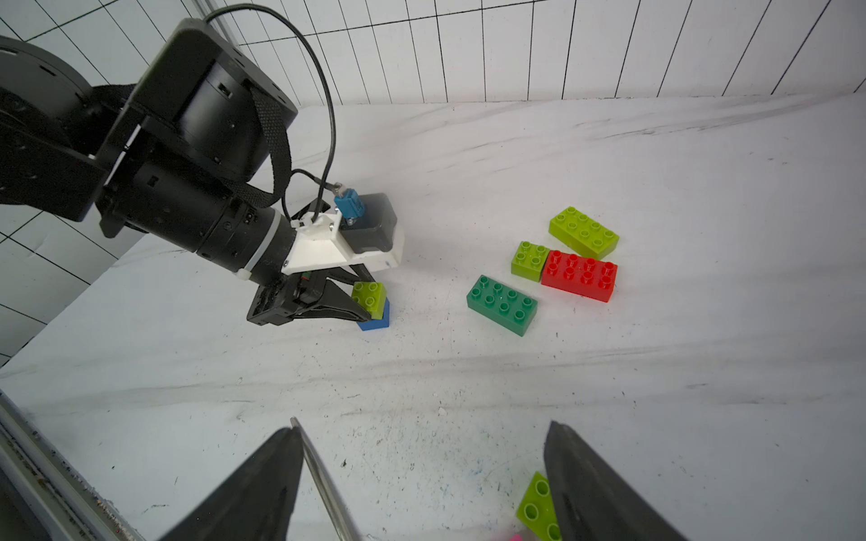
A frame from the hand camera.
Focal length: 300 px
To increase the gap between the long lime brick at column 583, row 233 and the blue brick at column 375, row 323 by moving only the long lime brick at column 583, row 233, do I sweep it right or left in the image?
Right.
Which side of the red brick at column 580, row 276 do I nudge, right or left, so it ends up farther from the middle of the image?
Left.
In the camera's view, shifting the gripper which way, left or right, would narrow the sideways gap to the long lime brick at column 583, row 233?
Right.
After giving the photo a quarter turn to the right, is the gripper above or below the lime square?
Above.
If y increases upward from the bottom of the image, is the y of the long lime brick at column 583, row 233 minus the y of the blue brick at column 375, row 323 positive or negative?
Positive.
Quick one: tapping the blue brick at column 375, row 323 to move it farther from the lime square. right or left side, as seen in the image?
Right.
